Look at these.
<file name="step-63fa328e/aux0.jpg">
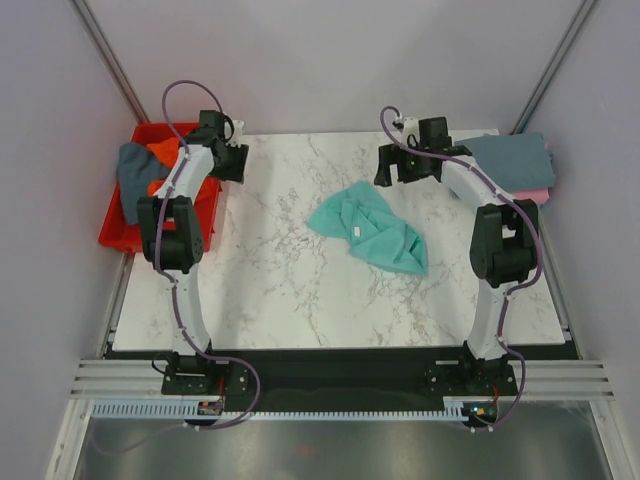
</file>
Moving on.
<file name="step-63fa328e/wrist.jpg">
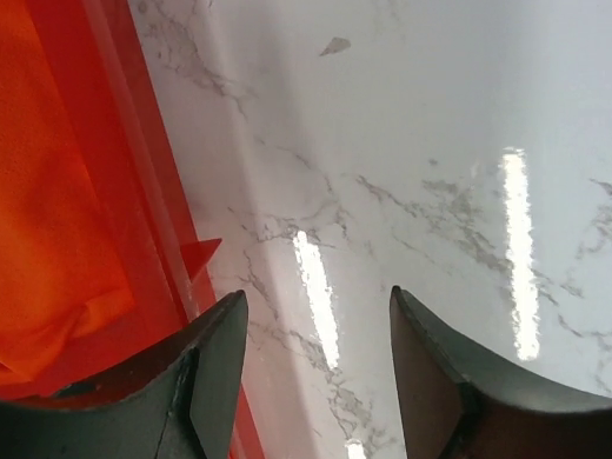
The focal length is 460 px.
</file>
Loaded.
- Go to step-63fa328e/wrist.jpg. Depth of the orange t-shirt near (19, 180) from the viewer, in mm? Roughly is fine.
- It's about 164 millimetres away.
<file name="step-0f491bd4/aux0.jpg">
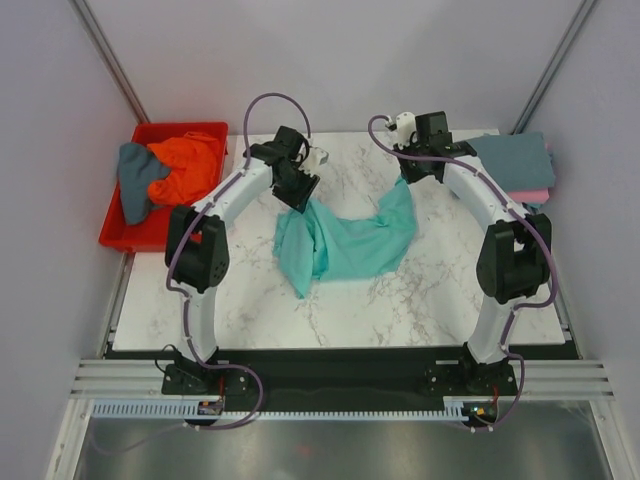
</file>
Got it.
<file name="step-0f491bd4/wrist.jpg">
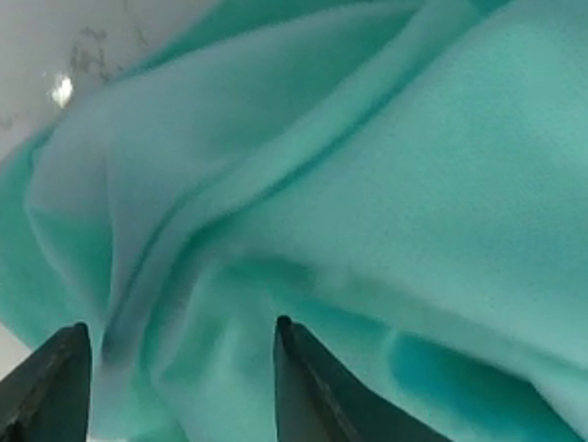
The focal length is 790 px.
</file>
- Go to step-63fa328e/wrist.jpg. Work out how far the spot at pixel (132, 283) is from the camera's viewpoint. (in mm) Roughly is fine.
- 136 millimetres.
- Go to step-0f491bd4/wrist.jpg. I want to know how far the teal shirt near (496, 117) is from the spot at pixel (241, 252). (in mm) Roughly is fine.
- About 58 millimetres.
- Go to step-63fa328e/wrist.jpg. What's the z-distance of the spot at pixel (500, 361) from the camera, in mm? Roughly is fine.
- It's roughly 88 millimetres from the lens.
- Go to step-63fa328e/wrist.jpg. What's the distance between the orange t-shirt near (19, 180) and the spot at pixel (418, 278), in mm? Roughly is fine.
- Looks like 165 millimetres.
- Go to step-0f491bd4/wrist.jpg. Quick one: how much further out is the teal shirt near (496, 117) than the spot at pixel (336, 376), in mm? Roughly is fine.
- The teal shirt near (496, 117) is farther by 51 millimetres.
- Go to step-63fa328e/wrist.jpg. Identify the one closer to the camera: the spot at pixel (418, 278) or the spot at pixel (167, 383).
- The spot at pixel (167, 383), it seems.
